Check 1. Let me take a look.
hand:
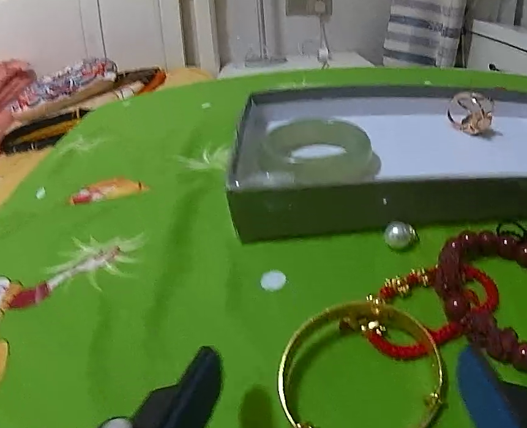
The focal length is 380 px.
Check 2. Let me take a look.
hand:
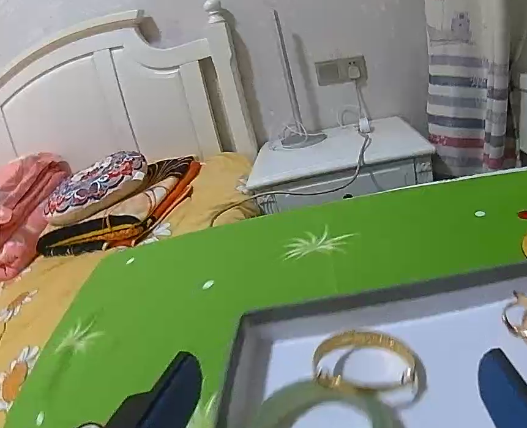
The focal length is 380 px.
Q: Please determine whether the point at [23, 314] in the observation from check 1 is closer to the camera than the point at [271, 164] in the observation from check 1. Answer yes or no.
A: Yes
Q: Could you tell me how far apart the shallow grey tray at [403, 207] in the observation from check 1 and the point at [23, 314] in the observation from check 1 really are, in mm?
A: 221
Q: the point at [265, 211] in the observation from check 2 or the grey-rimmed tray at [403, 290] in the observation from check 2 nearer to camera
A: grey-rimmed tray at [403, 290] in the observation from check 2
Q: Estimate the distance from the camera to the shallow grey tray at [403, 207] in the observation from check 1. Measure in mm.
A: 187
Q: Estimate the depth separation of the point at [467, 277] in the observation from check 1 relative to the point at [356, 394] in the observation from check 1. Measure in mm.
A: 34
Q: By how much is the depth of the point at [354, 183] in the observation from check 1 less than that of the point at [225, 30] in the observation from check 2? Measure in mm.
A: 992
